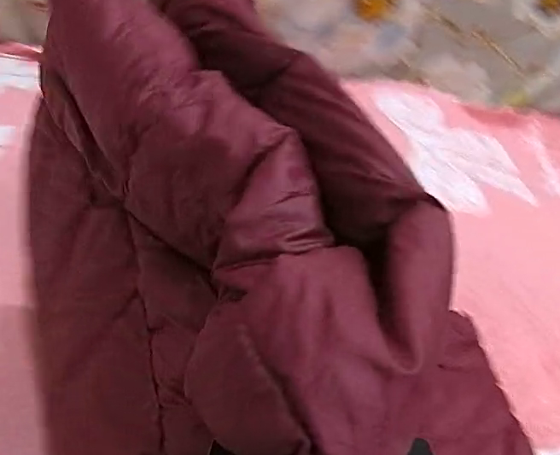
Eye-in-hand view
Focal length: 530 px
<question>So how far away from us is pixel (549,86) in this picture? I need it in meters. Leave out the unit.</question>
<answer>0.819</answer>
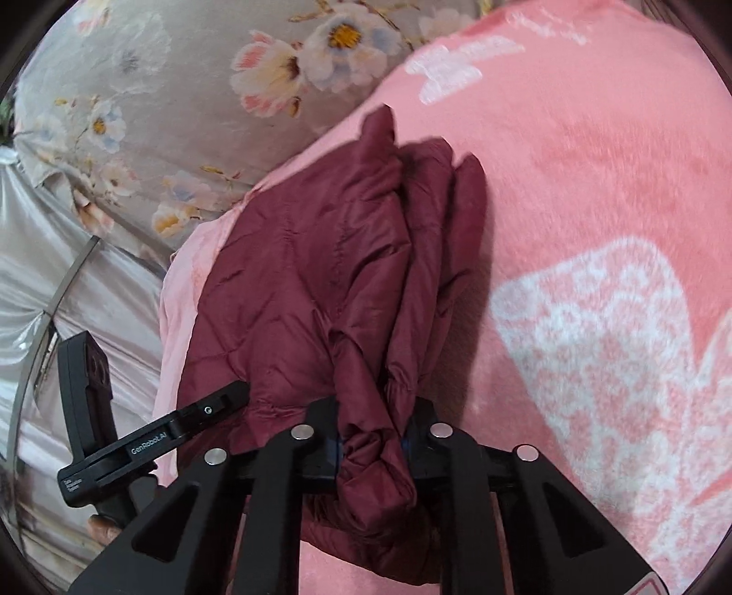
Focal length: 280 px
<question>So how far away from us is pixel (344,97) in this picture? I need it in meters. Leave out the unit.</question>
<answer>0.523</answer>
